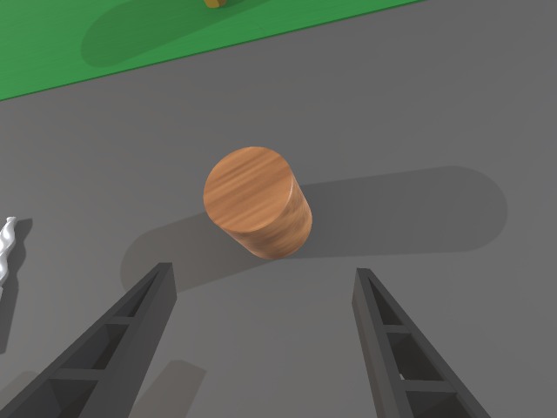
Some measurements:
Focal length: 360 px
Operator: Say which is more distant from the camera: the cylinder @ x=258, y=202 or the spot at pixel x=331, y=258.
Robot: the spot at pixel x=331, y=258
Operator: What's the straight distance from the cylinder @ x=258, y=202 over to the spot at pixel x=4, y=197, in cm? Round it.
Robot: 23 cm
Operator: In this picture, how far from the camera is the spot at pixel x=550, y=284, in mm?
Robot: 155 mm
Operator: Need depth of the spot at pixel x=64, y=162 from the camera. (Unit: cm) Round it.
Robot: 27 cm
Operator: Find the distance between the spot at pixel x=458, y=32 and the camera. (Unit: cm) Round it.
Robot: 22 cm
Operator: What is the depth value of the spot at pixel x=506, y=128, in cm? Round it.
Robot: 19 cm
